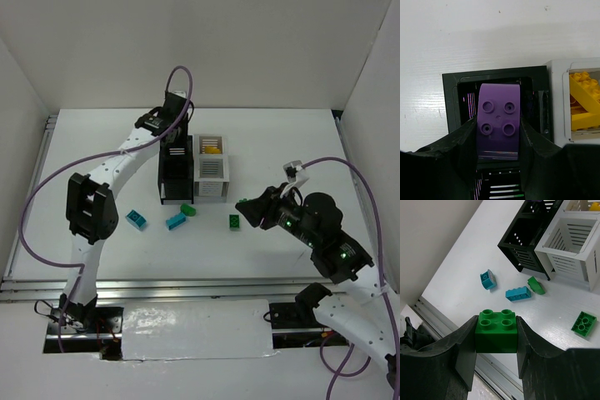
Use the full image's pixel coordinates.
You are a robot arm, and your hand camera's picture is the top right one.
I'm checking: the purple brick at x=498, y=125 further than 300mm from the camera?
no
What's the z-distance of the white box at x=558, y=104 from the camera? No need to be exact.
Close to 17cm.
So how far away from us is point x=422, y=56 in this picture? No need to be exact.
Somewhere near 30cm.
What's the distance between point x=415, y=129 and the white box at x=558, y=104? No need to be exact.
Roughly 26cm.
